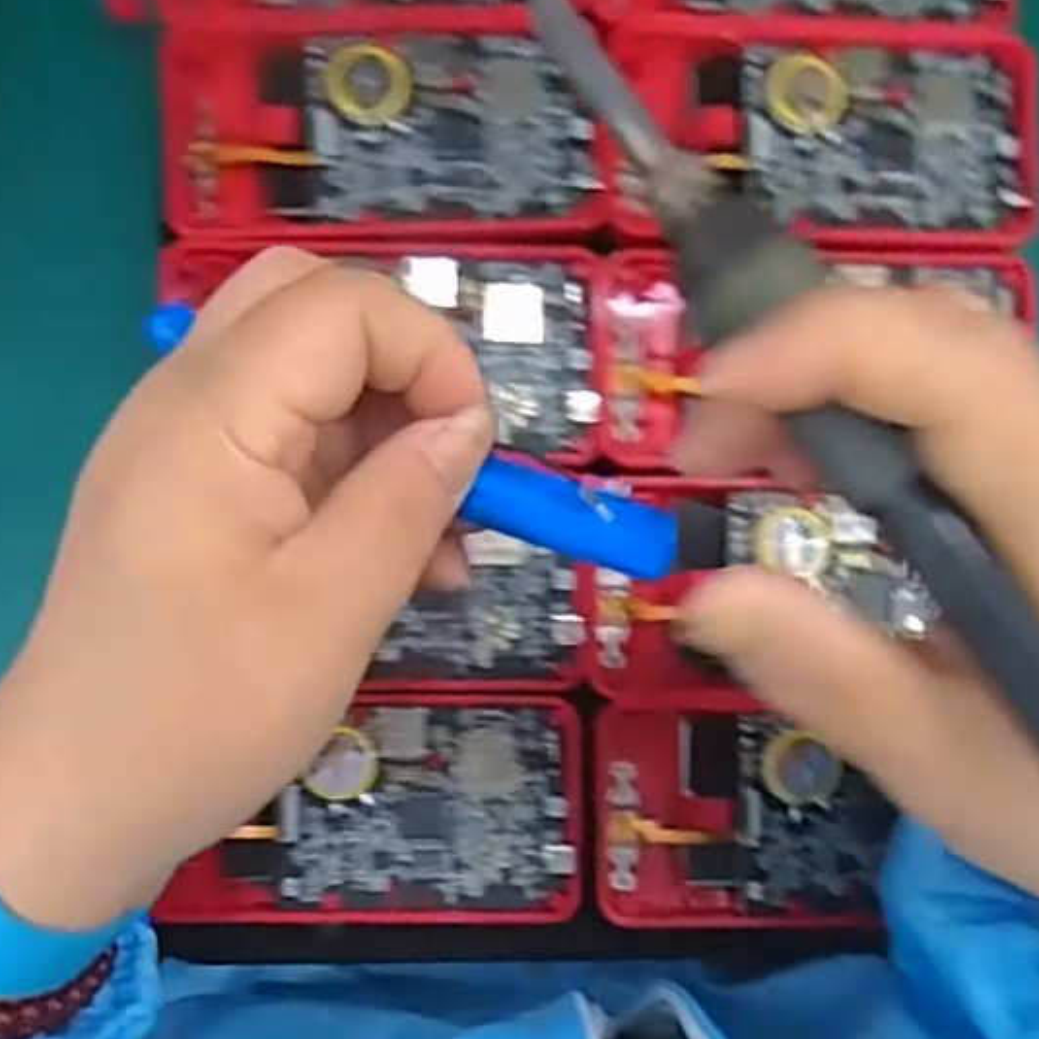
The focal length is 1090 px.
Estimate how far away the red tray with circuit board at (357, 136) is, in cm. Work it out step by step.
Edges: (162, 139), (598, 139)
Actual size ≈ 12.6 cm
Apparent size = 598 − 162 = 436 px
Depth = focal length × actual size ÷ apparent size = 1090 × 12.6 ÷ 436 = 31.5 cm
